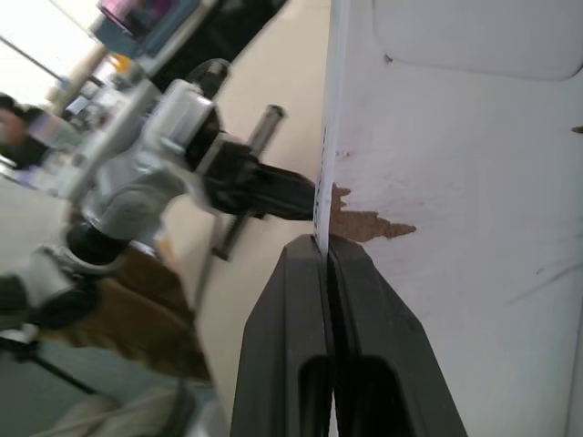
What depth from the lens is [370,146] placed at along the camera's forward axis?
12.1 centimetres

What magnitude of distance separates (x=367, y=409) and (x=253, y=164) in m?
0.206

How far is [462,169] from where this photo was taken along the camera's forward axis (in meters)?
0.127

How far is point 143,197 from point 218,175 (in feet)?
0.303

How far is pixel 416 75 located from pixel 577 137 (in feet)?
0.232

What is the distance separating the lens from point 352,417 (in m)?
0.064

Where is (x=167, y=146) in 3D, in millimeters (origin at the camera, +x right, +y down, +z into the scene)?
(-77, -47, 231)

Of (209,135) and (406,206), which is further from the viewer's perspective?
(209,135)

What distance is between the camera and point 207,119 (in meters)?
0.232

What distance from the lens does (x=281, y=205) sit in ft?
0.827

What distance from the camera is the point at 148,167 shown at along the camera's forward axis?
0.286 meters

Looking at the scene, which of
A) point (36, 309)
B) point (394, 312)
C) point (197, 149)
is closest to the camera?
point (394, 312)

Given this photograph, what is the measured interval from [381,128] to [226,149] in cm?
14.7

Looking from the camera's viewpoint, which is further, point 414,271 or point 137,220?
point 137,220

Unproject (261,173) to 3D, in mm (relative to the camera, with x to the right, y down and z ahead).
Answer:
(-17, -32, 253)

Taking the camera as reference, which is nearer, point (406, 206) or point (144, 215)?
point (406, 206)

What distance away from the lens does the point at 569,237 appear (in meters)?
0.137

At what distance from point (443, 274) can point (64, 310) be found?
0.349 m

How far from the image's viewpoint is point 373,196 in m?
0.120

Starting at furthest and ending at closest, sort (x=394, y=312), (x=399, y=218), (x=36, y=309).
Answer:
(x=36, y=309), (x=399, y=218), (x=394, y=312)

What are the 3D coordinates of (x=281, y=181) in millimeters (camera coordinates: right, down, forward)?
(-4, -26, 251)

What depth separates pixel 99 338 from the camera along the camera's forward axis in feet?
2.815

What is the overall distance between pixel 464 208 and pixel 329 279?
7.6 cm
